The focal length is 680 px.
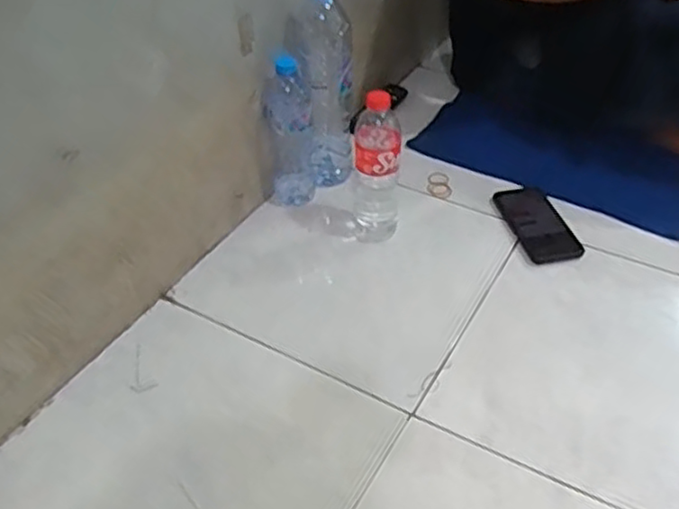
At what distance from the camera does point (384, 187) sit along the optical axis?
39.76 inches

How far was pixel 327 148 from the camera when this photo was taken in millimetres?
1105

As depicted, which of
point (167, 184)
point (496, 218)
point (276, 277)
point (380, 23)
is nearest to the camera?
point (167, 184)

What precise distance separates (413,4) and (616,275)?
2.001ft

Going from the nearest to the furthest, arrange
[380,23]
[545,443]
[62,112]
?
[62,112] → [545,443] → [380,23]

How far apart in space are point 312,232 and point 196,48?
0.33 metres

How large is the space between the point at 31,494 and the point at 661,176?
3.317 ft

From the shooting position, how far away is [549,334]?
2.854 ft

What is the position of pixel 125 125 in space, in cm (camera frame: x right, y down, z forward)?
(-22.9, -13.8, 73.1)

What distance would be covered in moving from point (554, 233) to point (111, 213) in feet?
2.05

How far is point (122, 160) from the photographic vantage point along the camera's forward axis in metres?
0.75

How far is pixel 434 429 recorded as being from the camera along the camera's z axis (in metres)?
0.77

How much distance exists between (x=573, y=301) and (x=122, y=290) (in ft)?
1.93

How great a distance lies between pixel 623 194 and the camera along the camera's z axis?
108.1cm

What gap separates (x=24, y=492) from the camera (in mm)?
706

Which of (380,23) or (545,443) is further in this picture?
(380,23)

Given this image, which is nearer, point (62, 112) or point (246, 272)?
point (62, 112)

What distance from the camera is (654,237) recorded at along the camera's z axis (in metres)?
1.01

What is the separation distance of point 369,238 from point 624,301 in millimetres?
361

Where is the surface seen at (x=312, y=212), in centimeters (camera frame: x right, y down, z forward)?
(-4.2, -6.4, 104.7)

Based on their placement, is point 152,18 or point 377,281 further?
point 377,281

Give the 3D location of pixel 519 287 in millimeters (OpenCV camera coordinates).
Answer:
(247, 45, 940)

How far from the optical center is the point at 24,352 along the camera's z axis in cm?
74.9
